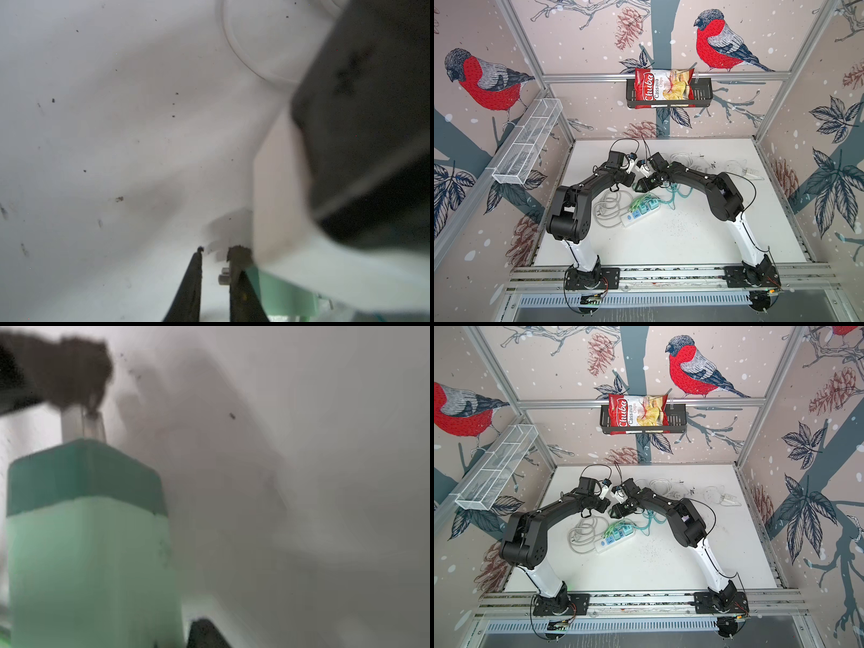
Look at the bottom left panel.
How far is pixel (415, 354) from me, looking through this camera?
10.8 cm from the camera.

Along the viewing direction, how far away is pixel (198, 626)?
10.0 cm or so.

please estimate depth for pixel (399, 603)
Estimated at 11.5 cm.

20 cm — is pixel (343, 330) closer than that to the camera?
yes

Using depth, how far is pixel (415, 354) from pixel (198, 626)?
It comes to 7.2 cm.

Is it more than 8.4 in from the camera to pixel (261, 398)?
no

